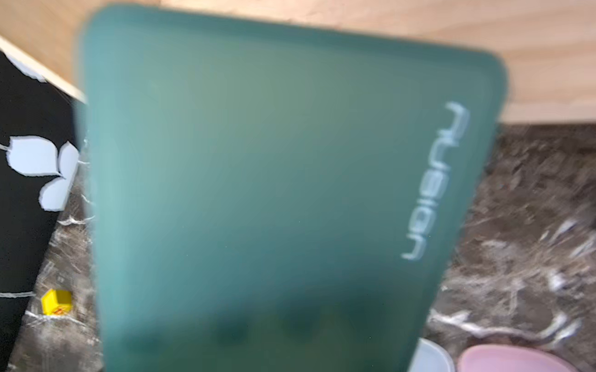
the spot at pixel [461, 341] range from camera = 29.8 centimeters
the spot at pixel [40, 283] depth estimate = 48.5 centimeters
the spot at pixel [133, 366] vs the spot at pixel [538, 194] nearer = the spot at pixel [133, 366]
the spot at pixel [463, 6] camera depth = 15.7 centimeters
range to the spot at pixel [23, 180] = 48.8 centimeters
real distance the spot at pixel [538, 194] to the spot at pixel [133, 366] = 35.9 centimeters
